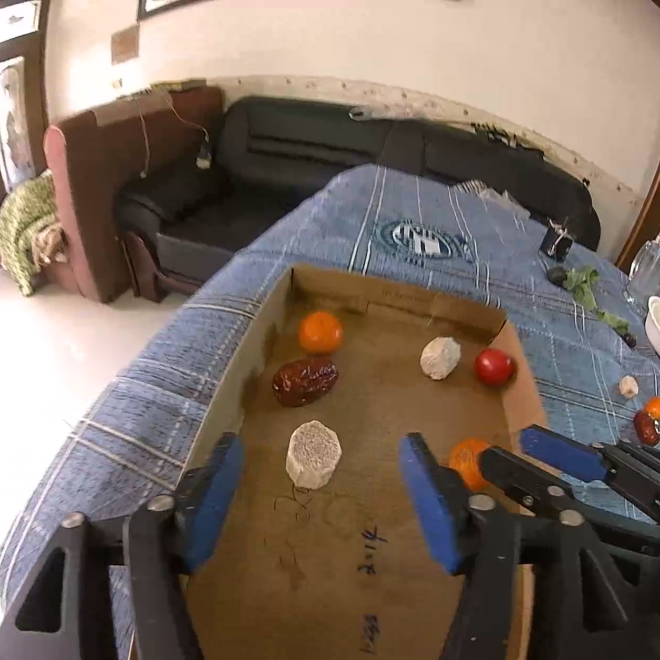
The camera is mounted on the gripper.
1. If the camera image were flipped horizontally, on which side of the dark brown fruit seen at 301,382 would the red fruit seen at 494,366 appear, left or right?
[A] right
[B] left
[B] left
2. If this photo were rotated 90 degrees clockwise, would the red fruit seen at 494,366 end up below or above the dark brown fruit seen at 301,382?
[A] below
[B] above
[A] below
